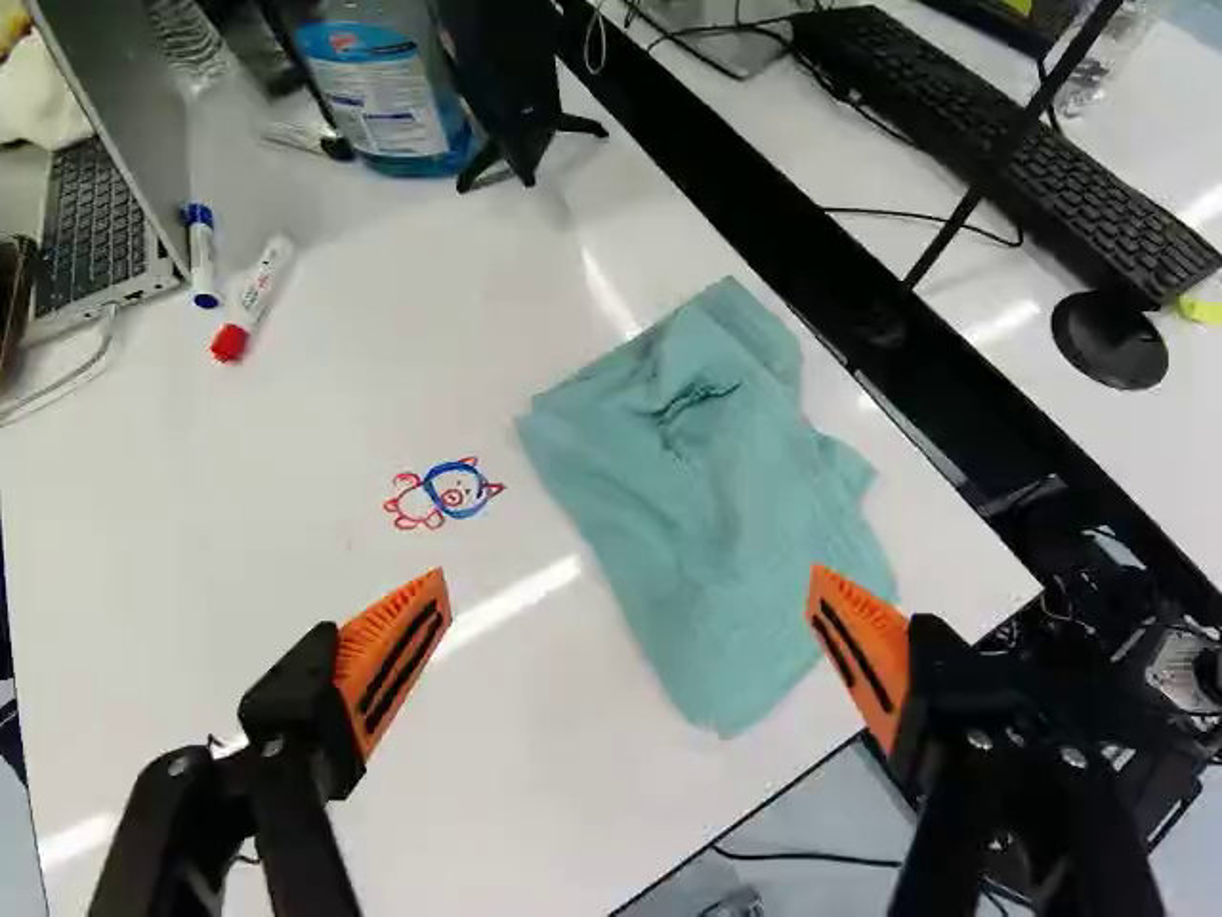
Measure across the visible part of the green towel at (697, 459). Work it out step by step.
Physical size ≈ 24.1 cm
Opposite edges: (629, 344), (815, 658)
Size in the image = √((815 - 629)² + (658 - 344)²) = 365 px
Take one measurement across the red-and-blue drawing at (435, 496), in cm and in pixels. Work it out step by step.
Physical size ≈ 7.5 cm
Opposite edges: (384, 509), (492, 482)
Size in the image = √((492 - 384)² + (509 - 482)²) = 111 px
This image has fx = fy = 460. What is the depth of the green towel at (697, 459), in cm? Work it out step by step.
Depth = focal length · physical size / size in the image = 460 · 24.1 / 365 = 30.4 cm
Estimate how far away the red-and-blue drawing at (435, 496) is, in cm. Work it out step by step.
Depth = focal length · physical size / size in the image = 460 · 7.5 / 111 = 31.1 cm
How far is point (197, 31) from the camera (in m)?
0.47
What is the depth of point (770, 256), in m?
0.40
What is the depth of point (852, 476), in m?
0.30
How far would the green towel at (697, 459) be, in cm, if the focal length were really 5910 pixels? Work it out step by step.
Depth = focal length · physical size / size in the image = 5910 · 24.1 / 365 = 390.2 cm
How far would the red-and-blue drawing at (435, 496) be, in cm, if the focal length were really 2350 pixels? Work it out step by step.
Depth = focal length · physical size / size in the image = 2350 · 7.5 / 111 = 158.8 cm
